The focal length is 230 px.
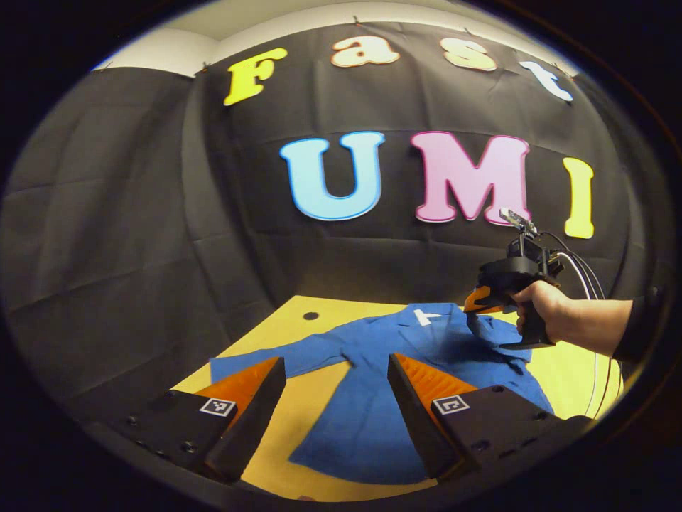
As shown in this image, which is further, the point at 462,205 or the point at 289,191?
the point at 289,191

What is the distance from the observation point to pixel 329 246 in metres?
0.811

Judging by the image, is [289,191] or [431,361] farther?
[289,191]

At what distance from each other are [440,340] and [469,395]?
20.31 inches

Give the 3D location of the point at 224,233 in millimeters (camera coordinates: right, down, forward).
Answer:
(-484, -108, 850)

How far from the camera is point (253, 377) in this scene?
0.108 metres

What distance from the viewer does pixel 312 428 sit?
0.941ft

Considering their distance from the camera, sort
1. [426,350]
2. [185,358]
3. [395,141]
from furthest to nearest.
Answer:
[185,358]
[395,141]
[426,350]

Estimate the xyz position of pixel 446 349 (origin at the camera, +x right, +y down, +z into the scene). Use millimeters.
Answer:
(260, 256, 469)

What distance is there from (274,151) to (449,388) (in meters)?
0.844

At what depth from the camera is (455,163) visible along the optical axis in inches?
21.37

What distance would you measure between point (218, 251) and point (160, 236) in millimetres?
263

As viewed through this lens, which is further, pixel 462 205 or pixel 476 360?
pixel 462 205

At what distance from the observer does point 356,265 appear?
2.650 ft

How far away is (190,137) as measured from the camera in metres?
0.675

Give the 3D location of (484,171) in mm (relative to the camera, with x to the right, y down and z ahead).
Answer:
(413, -277, 517)

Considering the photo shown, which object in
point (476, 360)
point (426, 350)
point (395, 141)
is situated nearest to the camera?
point (476, 360)

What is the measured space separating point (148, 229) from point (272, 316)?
0.603 meters

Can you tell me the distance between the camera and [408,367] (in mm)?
127

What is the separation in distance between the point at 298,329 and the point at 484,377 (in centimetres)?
54.3

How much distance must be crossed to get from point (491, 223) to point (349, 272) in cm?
52.7

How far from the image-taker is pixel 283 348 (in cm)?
55.4

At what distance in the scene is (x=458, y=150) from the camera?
52.2cm
